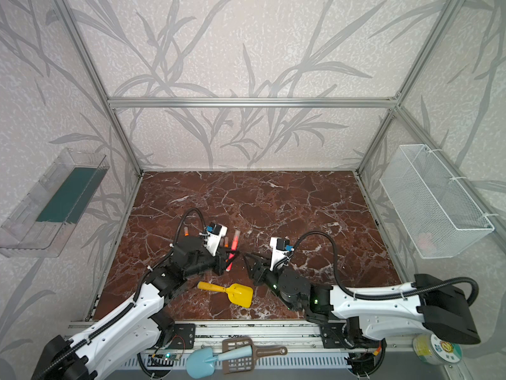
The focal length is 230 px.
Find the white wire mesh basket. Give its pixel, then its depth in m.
(438, 212), 0.646 m
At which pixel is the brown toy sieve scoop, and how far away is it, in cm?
(247, 364), 71.1 cm
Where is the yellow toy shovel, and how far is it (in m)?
(239, 294), 0.824 m
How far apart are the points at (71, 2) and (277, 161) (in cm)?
98.9
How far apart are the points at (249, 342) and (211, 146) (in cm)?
84.1
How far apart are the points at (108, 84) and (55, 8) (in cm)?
25.0
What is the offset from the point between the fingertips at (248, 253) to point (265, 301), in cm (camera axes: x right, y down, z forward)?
6.4, 19.7, 9.6
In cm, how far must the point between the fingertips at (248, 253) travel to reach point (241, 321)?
25.4
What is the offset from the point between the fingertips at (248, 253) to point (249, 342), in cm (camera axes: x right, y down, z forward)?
0.3, 27.8, -0.4
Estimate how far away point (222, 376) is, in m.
0.69
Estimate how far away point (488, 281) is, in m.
0.64
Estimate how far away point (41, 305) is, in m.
0.67
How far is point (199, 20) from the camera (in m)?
0.77
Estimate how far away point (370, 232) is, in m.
1.01
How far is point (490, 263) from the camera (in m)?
0.64
